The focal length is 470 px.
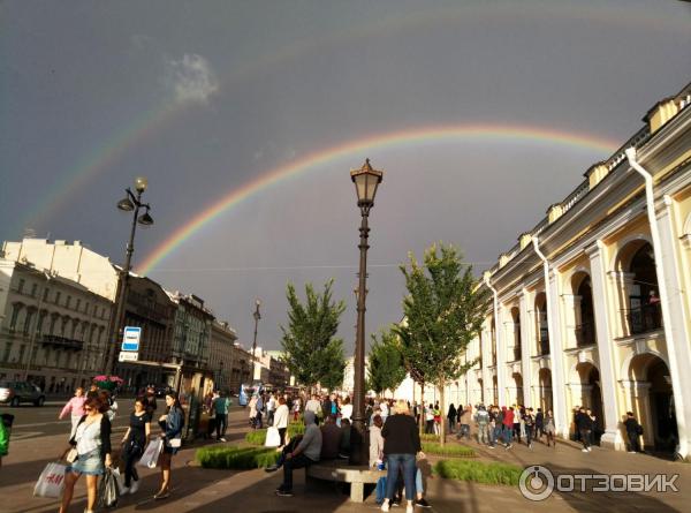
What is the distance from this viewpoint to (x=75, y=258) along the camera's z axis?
62.5m

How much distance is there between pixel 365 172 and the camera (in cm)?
992

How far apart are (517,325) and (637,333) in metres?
14.7

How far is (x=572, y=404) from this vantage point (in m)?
23.0

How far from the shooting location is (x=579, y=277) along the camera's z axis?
937 inches

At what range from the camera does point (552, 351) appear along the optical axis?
24344 millimetres

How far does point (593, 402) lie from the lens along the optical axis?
23891mm

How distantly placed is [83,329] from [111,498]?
2314 inches

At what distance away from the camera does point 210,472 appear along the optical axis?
32.9 feet

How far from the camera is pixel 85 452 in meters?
5.91

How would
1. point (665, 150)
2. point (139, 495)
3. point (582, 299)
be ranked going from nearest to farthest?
point (139, 495)
point (665, 150)
point (582, 299)

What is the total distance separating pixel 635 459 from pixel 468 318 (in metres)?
8.11

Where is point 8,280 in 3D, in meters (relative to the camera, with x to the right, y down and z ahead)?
(-32.60, 2.34, 45.06)

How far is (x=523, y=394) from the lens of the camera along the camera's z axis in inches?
1139

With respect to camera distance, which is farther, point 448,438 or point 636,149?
point 448,438

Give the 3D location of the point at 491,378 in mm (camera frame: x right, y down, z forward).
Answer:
(11206, 9390, 35812)

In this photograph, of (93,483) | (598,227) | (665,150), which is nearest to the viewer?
(93,483)

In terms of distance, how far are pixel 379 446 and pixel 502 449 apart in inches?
484

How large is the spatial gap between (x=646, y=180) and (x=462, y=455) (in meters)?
11.8

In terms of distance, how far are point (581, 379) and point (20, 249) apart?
6652cm

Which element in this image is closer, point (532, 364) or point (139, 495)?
point (139, 495)

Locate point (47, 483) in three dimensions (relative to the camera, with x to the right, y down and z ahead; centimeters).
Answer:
(-374, 285, 584)
